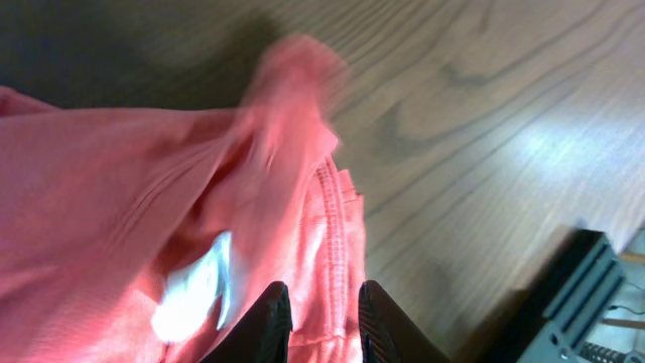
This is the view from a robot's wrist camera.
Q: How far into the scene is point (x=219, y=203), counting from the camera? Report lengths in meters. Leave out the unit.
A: 0.180
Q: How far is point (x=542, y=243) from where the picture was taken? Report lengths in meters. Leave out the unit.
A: 0.290
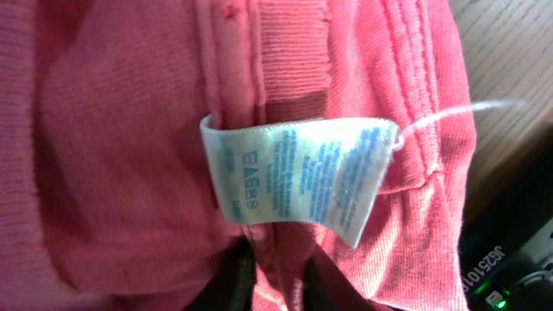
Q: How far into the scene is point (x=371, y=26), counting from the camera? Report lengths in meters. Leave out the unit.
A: 0.068
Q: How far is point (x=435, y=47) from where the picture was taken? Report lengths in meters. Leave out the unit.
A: 0.071
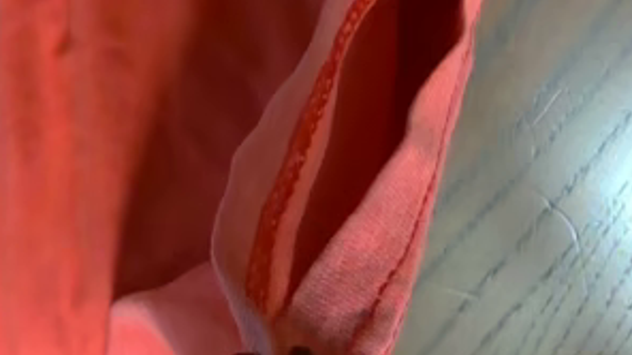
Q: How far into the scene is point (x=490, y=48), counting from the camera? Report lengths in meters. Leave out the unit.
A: 0.230
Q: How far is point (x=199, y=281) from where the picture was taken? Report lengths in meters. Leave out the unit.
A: 0.285
